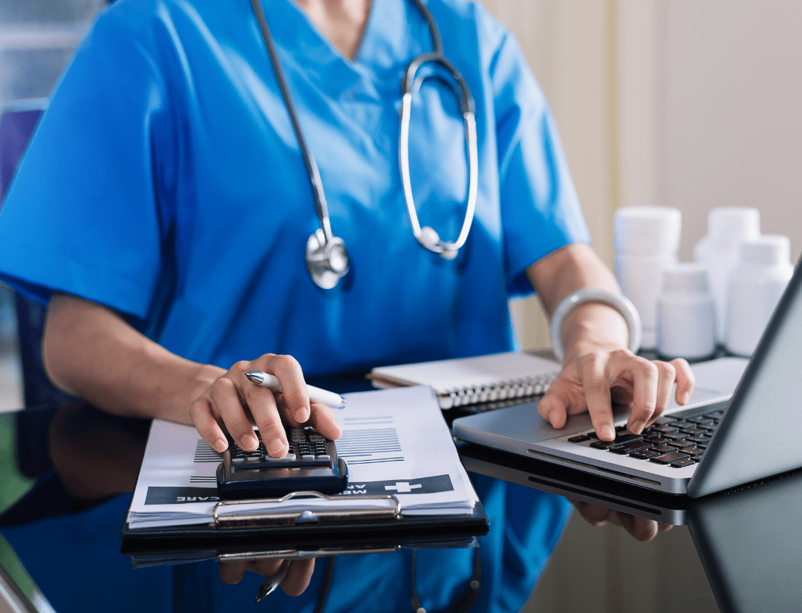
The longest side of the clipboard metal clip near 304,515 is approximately 11 centimetres.
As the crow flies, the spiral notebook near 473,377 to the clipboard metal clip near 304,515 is 36 centimetres.
